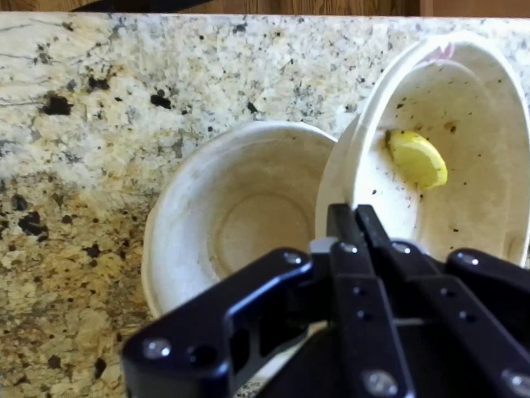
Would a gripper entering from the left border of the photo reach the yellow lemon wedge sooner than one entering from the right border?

no

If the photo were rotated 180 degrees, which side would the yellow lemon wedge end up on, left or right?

left

